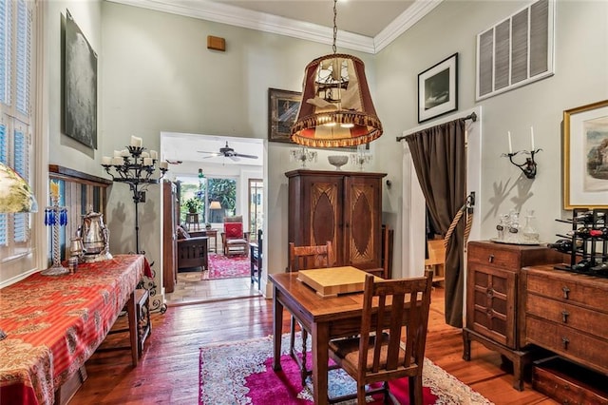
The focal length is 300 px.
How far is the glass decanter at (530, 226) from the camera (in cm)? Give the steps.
Opposite edges: (527, 211), (534, 243)
Real size ≈ 26.1 cm
Apparent size = sqrt((534 - 527)^2 + (243 - 211)^2) = 33 px
Depth = focal length * real size / apparent size = 300 * 26.1 / 33 = 237.3 cm
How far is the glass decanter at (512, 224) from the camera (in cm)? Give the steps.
Opposite edges: (514, 209), (511, 242)
Real size ≈ 26.1 cm
Apparent size = sqrt((514 - 511)^2 + (242 - 209)^2) = 33 px
Depth = focal length * real size / apparent size = 300 * 26.1 / 33 = 237.3 cm
